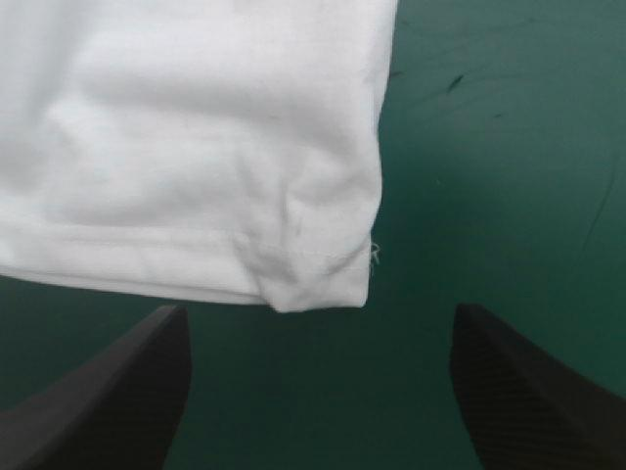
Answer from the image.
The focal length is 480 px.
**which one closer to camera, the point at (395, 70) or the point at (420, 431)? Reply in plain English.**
It looks like the point at (395, 70) is nearer.

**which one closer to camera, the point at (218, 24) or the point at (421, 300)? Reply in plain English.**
It looks like the point at (218, 24) is nearer.

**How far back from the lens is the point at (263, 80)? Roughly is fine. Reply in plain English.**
Roughly 15 centimetres.

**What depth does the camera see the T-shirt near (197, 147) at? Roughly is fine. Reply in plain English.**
16 centimetres, roughly.

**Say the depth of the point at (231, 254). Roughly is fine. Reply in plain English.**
Depth: 17 centimetres.

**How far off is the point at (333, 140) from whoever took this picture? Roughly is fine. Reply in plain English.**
Somewhere near 16 centimetres.

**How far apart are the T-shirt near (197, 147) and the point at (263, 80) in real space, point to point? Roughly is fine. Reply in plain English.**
Roughly 3 centimetres in a straight line.

